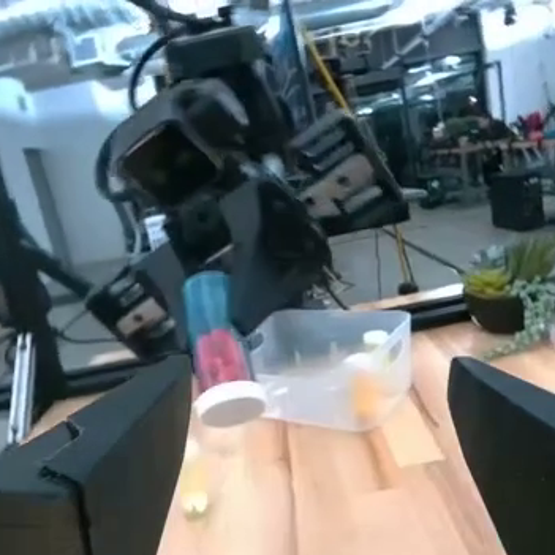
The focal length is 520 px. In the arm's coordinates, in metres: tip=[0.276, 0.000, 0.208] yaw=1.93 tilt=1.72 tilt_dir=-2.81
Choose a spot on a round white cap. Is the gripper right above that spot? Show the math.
Round white cap: at (230, 403)
Going straight down, the gripper lands: below the picture
Error right in the picture ≈ -0.035 m
Error up in the picture ≈ 0.079 m
Picture right, in the arm's axes = (cos(yaw), sin(yaw)) = (cos(1.93), sin(1.93)) = (-0.352, 0.936)
Picture up, in the arm's axes = (-sin(yaw), cos(yaw)) = (-0.936, -0.352)
Move = error right * picture right + error up * picture up = -0.035 * (-0.352, 0.936) + 0.079 * (-0.936, -0.352) = (-0.062, -0.061) m
Target = tip + move = (0.276, 0.000) + (-0.062, -0.061) = (0.214, -0.061) m
Length of the move = sqrt((-0.062)^2 + (-0.061)^2) = 0.087 m
Lined up (within 0.02 m)? 0.087 >= 0.02, so no
